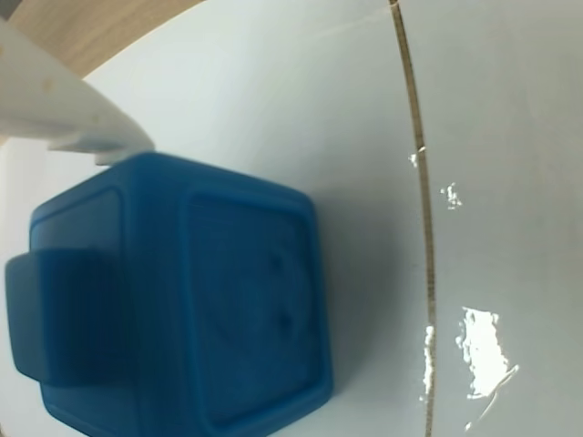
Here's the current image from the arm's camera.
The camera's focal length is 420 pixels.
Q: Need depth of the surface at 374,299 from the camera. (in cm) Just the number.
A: 23.4
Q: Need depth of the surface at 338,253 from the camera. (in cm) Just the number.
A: 24.9
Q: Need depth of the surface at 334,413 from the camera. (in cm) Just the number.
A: 23.7
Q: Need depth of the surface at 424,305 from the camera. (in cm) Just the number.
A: 21.7
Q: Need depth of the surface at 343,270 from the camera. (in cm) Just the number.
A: 24.6
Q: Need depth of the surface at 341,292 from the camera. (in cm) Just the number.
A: 24.5
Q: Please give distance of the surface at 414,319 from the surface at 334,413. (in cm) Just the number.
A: 8.2
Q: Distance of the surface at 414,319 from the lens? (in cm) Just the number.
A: 21.9
